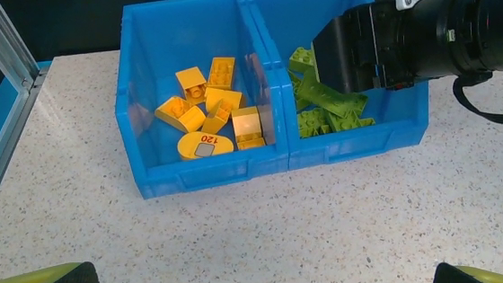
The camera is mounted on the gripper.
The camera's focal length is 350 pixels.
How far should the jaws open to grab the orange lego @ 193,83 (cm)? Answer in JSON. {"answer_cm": 3.2}
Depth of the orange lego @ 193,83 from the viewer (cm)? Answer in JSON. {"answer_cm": 45.6}
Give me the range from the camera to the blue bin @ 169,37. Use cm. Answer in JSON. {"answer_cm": 46.3}
